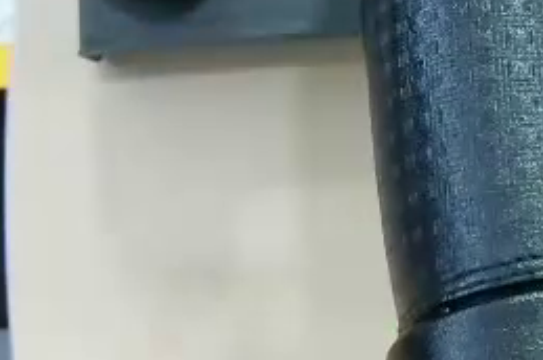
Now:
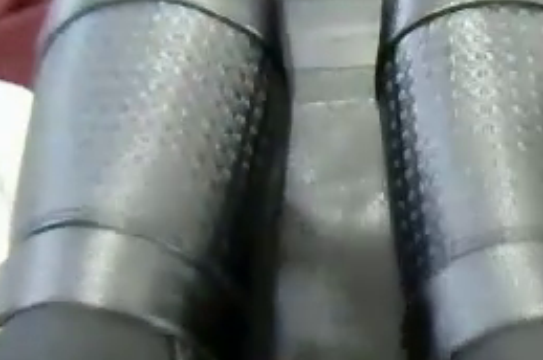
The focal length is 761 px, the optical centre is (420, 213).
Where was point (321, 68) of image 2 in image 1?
out of view
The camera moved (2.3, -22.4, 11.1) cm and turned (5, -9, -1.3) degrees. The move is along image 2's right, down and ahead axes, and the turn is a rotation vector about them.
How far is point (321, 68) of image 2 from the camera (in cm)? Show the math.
In image 1: out of view, so can't triangulate
Estimated depth ~ 24.8 cm
